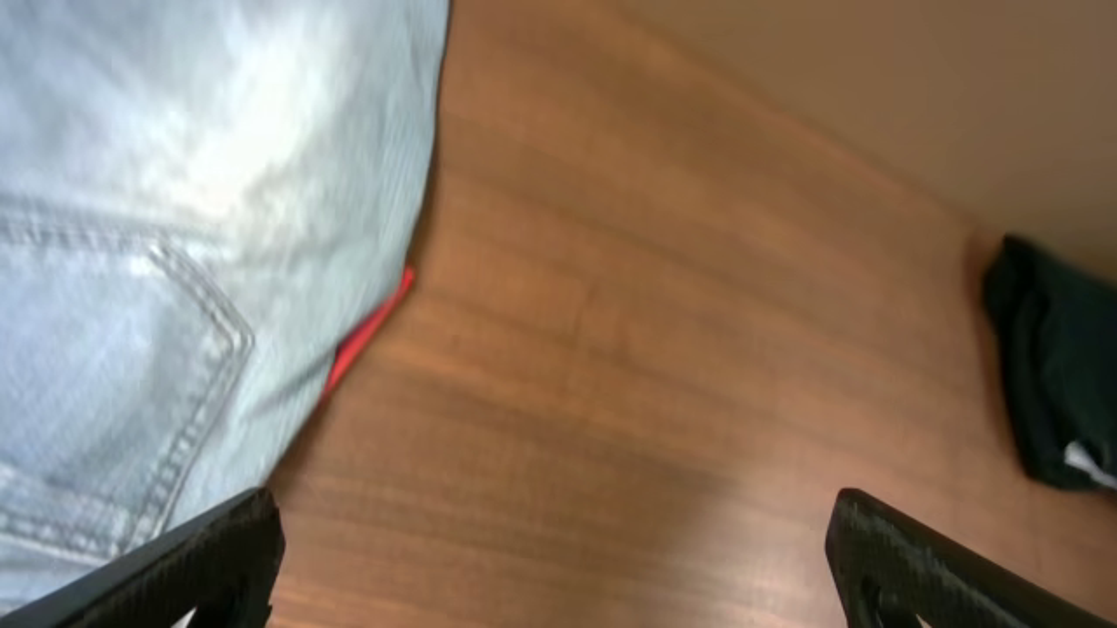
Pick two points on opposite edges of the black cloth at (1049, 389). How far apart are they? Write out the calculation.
True span ≈ 23.3 cm
Edge pixels: (1049, 255), (1049, 484)
Span in the image = 484 − 255 = 229 px
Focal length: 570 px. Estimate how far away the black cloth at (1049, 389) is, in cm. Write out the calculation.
Depth = focal length × true span ÷ span in the image = 570 × 23.3 ÷ 229 = 58.0 cm
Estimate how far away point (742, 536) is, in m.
0.381
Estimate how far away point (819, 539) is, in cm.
40.7
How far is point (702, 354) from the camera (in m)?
0.421
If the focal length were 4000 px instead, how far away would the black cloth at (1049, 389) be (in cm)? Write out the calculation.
Depth = focal length × true span ÷ span in the image = 4000 × 23.3 ÷ 229 = 407.0 cm
